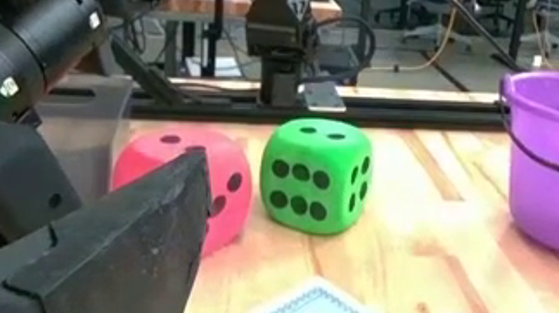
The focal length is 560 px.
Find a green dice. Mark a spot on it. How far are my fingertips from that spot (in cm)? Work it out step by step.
Where the fingertips would meet: at (407, 180), depth ≈ 10.9 cm
Green dice: at (317, 168), depth ≈ 46.5 cm
Forward = object depth − fingertip depth = 46.5 − 10.9 = 35.6 cm
Right of the fingertips ≈ -3.9 cm
Down from the fingertips ≈ 5.1 cm
Distance = √(forward² + right² + down²) = √(35.6² + (-3.9)² + 5.1²) = 36.2 cm
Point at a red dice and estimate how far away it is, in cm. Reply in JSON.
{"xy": [163, 144], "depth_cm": 44.2}
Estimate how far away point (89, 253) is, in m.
0.067
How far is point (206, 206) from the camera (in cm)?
10.6
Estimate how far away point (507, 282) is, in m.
0.444
